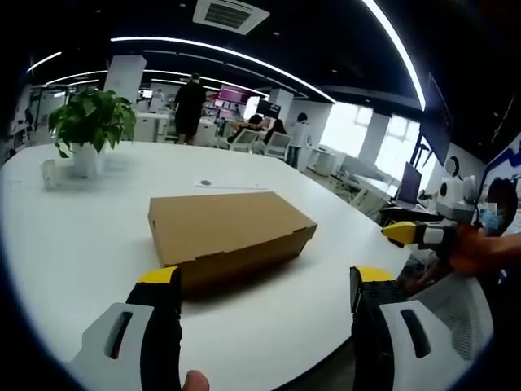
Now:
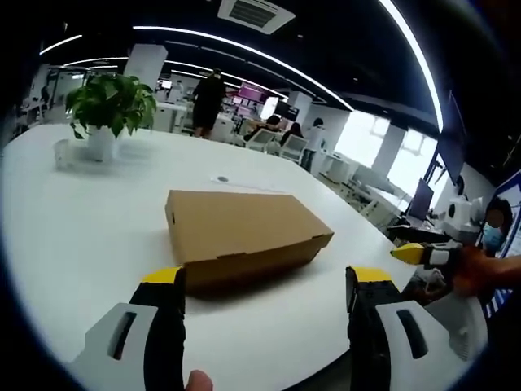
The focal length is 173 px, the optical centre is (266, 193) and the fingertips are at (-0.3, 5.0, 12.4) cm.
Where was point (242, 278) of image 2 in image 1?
[225, 277]
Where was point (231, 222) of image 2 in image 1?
[211, 223]
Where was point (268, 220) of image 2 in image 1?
[249, 217]
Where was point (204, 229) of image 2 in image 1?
[184, 232]
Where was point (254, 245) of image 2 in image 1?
[234, 243]
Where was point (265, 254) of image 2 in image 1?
[248, 251]
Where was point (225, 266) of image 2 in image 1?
[209, 266]
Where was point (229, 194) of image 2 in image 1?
[210, 196]
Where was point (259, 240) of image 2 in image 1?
[239, 238]
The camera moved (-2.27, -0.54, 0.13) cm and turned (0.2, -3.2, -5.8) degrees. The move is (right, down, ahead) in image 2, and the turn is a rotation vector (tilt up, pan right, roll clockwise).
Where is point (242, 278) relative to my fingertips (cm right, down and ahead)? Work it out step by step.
In image 1: (225, 277)
Lens distortion: too large to triangulate
Depth by eye ≈ 24.7 cm
Right of the camera ≈ -3.9 cm
Down from the camera ≈ 13.3 cm
Offset = (right, down, depth) − fingertips = (-3.9, 13.3, 24.7) − (-0.3, 5.0, 12.4) = (-3.6, 8.3, 12.3) cm
Would the fingertips close on that exact spot? no
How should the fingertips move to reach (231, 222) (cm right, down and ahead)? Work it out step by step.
In image 1: (211, 223)
Lens distortion: too large to triangulate
Depth by eye ≈ 25.6 cm
Right of the camera ≈ -5.4 cm
Down from the camera ≈ 4.4 cm
Offset = (right, down, depth) − fingertips = (-5.4, 4.4, 25.6) − (-0.3, 5.0, 12.4) = (-5.1, -0.6, 13.2) cm
Would the fingertips close on that exact spot? no
